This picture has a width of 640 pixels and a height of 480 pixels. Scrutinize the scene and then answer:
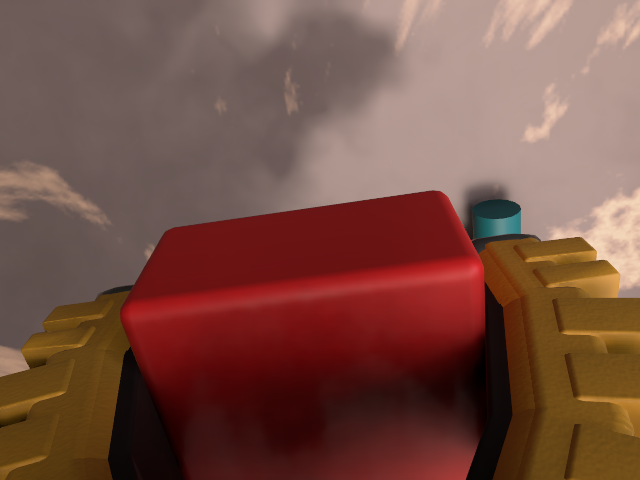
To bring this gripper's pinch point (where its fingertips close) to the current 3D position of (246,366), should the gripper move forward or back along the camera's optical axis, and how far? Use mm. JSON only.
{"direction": "back", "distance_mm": 24}

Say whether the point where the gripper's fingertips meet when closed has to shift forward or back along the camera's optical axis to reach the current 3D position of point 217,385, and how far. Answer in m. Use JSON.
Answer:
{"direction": "back", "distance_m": 0.022}

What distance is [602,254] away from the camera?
0.924 feet

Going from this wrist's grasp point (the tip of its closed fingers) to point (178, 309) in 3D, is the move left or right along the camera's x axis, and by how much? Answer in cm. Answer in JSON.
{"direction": "left", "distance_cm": 2.3}

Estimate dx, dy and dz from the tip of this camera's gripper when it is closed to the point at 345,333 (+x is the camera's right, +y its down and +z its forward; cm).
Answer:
(0.4, -0.7, -2.7)

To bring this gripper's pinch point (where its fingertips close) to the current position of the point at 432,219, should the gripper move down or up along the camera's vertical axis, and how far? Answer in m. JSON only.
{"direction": "up", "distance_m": 0.026}

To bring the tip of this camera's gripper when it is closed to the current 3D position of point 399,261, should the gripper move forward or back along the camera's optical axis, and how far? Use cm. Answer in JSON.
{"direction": "back", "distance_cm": 2.9}

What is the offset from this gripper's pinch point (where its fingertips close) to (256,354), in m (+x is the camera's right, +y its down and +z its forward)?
(-0.011, -0.003, -0.025)

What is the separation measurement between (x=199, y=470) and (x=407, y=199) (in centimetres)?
6.6

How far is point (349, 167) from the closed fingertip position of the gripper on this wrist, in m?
0.155

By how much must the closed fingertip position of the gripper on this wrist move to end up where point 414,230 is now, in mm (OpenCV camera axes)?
(16, -24, -21)

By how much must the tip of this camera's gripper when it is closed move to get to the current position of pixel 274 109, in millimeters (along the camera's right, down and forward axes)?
(-21, -81, 131)

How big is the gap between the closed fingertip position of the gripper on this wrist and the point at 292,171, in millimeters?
155

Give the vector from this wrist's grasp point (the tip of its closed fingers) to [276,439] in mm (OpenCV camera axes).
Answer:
(-8, 15, -16)

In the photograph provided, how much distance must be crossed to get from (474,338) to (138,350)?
5.6cm

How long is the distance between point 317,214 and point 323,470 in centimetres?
4.9

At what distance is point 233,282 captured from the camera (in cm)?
8.9

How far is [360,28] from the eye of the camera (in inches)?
9.10

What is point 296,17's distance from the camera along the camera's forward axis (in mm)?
229

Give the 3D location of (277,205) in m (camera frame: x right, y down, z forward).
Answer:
(-0.021, -0.017, 0.269)
